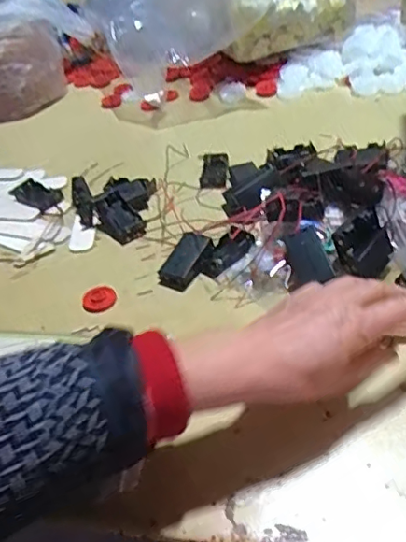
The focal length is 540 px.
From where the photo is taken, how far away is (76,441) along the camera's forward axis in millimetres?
292

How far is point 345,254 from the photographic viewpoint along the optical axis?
487 mm

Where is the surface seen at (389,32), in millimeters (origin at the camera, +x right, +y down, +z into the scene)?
(288, -351, 881)

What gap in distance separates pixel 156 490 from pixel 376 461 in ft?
0.541

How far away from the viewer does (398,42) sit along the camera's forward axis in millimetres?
873

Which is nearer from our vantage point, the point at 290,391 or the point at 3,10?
the point at 290,391

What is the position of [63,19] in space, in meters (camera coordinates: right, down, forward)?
(-0.216, -0.384, 0.961)

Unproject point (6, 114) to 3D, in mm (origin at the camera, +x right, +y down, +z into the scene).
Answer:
(-293, -223, 891)

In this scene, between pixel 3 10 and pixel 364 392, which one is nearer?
pixel 364 392

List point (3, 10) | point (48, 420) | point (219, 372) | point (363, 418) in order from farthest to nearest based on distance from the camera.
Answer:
point (3, 10) > point (363, 418) > point (219, 372) > point (48, 420)

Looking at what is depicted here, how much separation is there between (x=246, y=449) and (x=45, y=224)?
1.235 ft

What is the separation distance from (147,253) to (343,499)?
0.333m

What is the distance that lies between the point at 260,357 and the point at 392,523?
14.3cm

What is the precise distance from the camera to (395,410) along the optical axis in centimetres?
39.6

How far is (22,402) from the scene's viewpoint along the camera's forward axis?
293 mm

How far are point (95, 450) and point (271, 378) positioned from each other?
115 millimetres

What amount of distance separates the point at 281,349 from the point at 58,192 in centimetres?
44.1

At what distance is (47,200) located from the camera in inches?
26.88

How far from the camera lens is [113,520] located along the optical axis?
37.4cm

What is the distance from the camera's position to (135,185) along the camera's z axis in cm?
66.7

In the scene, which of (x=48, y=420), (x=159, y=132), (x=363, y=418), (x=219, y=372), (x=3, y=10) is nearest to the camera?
(x=48, y=420)

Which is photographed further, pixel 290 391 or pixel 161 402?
pixel 290 391

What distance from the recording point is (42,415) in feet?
0.959
